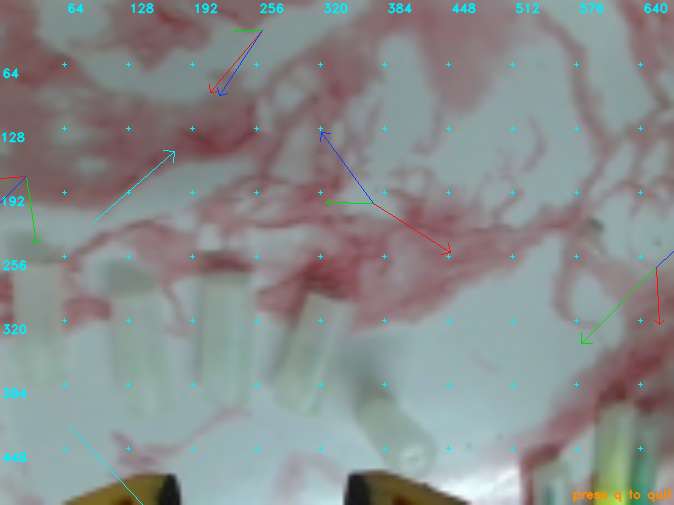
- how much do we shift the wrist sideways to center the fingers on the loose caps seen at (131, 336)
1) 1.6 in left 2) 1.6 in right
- 1) 1.6 in left
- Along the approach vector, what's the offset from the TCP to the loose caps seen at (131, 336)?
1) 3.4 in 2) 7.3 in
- 1) 3.4 in
